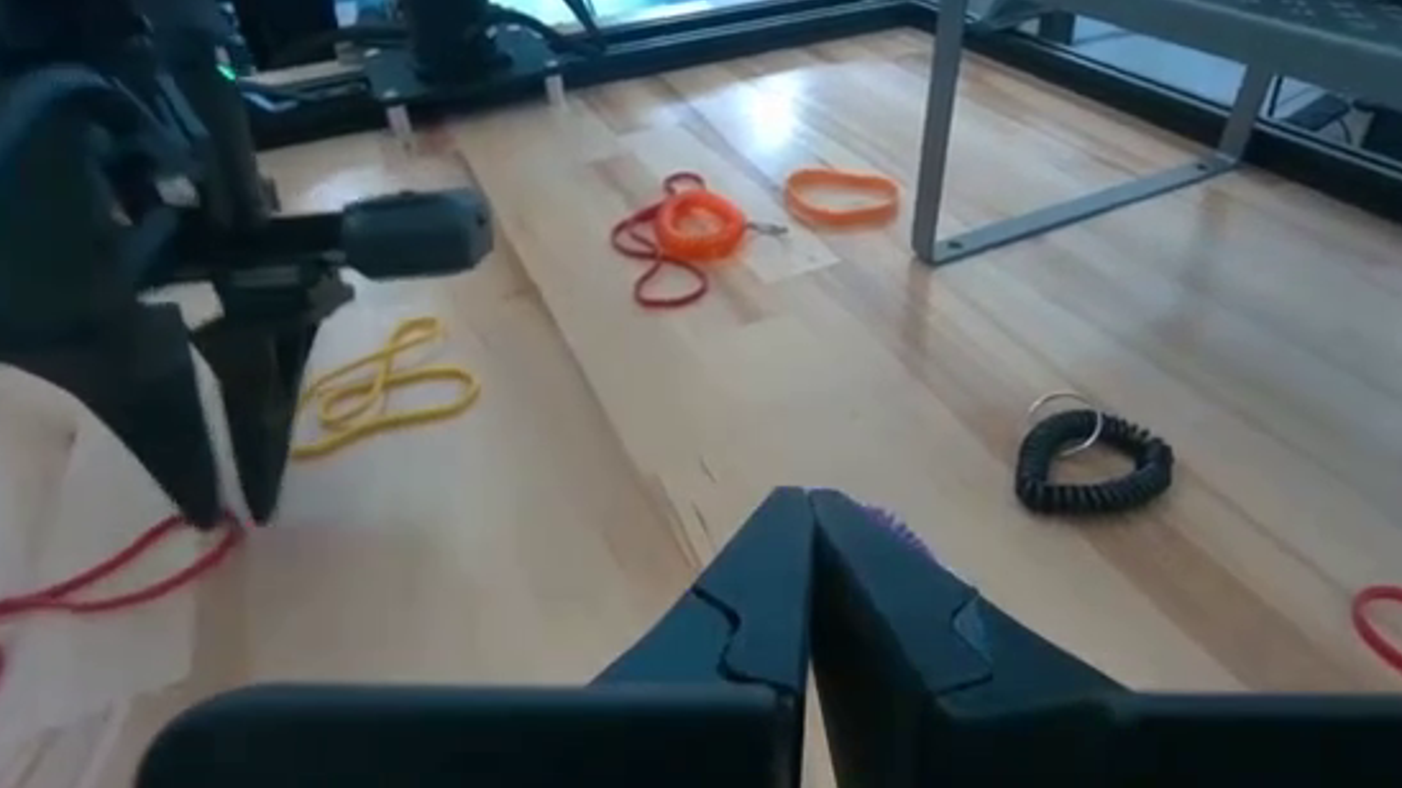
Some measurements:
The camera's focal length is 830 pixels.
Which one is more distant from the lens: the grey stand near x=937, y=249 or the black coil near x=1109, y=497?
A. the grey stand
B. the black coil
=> A
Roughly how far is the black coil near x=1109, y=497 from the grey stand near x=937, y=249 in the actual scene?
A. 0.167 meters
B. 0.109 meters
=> A
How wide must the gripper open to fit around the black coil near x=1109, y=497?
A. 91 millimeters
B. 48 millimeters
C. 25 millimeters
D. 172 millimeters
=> B
